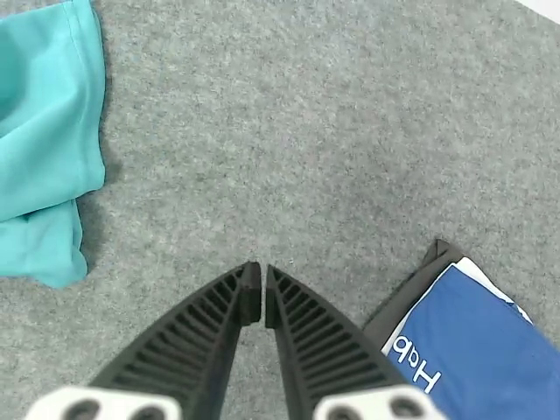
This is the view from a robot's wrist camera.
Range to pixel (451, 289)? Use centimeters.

32.1cm

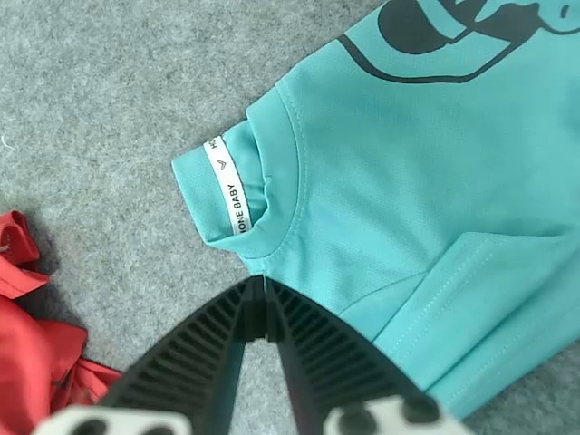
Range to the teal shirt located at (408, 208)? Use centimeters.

20.7cm

